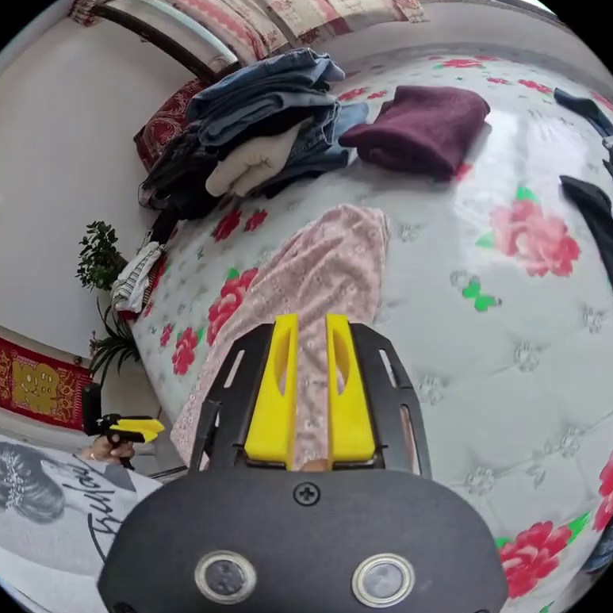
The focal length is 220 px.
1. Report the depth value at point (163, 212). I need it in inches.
47.1 in.
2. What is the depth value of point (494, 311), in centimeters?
20.4 cm.
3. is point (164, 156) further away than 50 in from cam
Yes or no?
No.
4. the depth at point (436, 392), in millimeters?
205 mm.
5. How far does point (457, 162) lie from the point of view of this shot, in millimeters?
283 mm.
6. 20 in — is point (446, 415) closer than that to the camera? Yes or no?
Yes.
